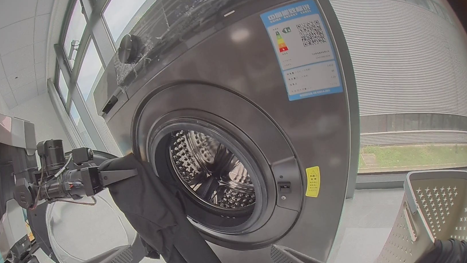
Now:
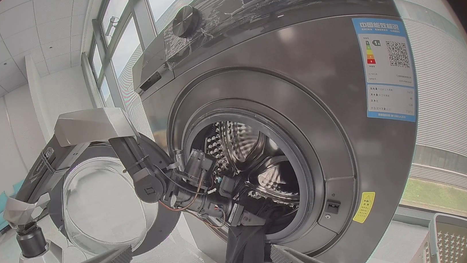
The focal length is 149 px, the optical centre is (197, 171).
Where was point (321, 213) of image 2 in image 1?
[277, 195]
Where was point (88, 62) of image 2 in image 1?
[54, 88]
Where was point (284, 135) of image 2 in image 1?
[223, 133]
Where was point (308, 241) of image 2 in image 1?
[276, 223]
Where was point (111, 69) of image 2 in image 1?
[77, 92]
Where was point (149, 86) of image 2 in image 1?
[110, 108]
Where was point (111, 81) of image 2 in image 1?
[79, 104]
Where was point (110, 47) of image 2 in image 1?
[74, 70]
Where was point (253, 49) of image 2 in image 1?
[184, 64]
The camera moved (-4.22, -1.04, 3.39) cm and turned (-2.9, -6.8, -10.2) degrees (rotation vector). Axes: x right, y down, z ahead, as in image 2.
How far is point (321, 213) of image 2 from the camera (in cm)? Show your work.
In image 1: (277, 195)
Lens distortion: too large to triangulate
Estimated depth ~ 19.6 cm
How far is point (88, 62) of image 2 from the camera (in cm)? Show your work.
In image 1: (54, 88)
Lens distortion: too large to triangulate
Estimated depth ~ 259.8 cm
